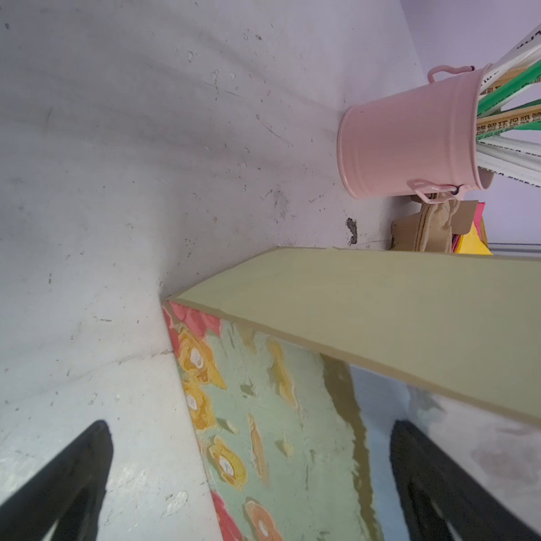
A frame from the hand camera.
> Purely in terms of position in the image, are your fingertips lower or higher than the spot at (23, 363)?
lower
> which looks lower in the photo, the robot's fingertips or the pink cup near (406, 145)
the robot's fingertips
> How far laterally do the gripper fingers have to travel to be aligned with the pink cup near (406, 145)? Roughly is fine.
right 13 centimetres
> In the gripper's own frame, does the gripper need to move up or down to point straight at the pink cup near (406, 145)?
up
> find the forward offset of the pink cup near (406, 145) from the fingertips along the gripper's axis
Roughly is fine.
21 centimetres
